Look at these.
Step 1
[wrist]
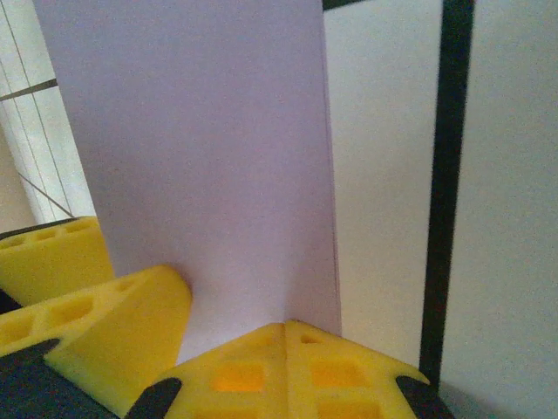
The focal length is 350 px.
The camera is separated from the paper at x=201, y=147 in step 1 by 8.5cm.
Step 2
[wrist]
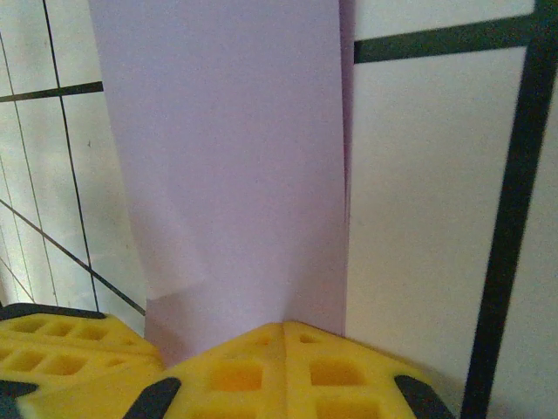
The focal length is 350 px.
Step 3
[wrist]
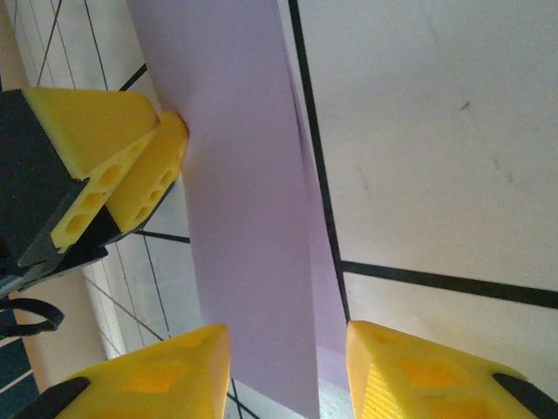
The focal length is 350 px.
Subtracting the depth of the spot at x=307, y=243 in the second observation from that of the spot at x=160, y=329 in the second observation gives 6.5cm.
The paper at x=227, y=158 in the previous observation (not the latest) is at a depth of 8.6cm.
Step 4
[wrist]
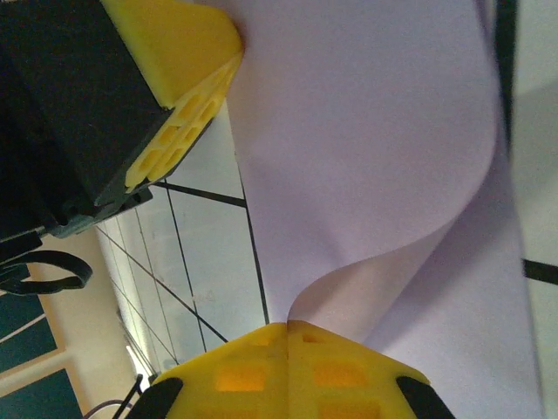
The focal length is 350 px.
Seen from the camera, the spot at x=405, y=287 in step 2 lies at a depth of 6.2cm.
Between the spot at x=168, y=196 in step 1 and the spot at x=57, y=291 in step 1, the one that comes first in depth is the spot at x=168, y=196 in step 1.
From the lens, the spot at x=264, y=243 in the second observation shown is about 8.5cm away.
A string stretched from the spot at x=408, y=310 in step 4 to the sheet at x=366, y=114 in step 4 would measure 5.5cm.
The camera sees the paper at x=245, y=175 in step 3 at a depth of 14.0cm.
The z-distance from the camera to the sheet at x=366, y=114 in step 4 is 8.9cm.
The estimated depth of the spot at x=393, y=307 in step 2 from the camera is 6.5cm.
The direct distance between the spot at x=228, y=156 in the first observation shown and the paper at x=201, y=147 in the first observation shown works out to 0.9cm.
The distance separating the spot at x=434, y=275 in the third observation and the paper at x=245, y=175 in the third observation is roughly 8.1cm.
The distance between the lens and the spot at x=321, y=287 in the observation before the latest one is 12.1cm.
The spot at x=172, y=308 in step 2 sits 12.9cm from the camera.
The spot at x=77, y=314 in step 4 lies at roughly 64.3cm from the camera.
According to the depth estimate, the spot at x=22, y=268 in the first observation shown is 12.6cm from the camera.
